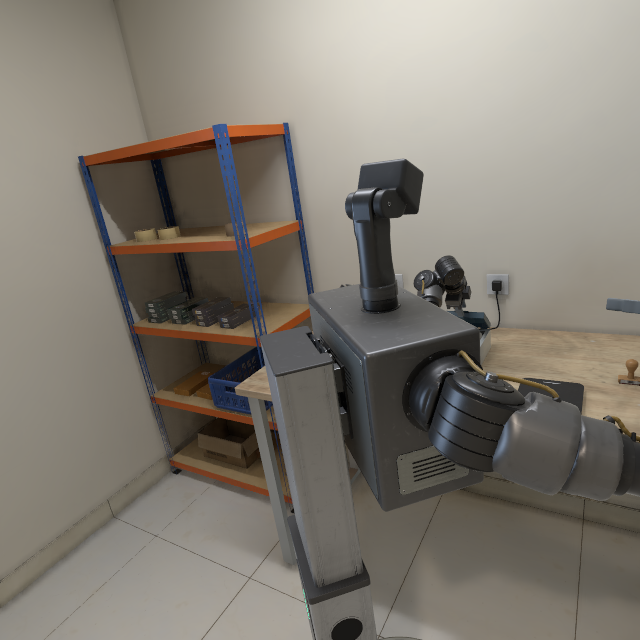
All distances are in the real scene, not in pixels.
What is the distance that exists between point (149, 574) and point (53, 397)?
92.1cm

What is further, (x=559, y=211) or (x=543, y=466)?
(x=559, y=211)

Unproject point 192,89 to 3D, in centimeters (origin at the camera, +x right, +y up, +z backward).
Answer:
(-62.5, 112.9, -223.9)

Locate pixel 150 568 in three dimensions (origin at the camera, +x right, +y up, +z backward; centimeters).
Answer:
(-77.0, -112.8, -207.5)

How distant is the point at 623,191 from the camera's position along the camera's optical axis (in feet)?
4.967

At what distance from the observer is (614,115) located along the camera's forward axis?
145.6 centimetres

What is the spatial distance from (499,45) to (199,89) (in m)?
1.382

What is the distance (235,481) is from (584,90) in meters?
2.274

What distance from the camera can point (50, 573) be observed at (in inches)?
83.90

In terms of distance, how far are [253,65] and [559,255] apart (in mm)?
1517

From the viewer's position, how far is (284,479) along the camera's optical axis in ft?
7.270

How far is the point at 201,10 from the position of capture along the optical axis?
2062 mm

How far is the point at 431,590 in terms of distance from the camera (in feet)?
5.826

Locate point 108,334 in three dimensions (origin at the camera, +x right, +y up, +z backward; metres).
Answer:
(-1.095, -0.075, -2.366)

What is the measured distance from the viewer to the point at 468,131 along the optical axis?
168.5cm

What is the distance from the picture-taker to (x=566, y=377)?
142.9cm

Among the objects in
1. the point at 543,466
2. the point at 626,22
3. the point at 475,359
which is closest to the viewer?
the point at 543,466

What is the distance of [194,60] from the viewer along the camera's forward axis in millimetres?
2174

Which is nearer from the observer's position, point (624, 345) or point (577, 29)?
point (577, 29)

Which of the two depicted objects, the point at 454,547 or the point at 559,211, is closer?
the point at 559,211

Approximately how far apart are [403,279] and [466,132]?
0.639m

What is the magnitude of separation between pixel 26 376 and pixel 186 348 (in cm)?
92.6

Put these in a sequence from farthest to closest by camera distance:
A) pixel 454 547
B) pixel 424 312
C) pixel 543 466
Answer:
pixel 454 547
pixel 424 312
pixel 543 466
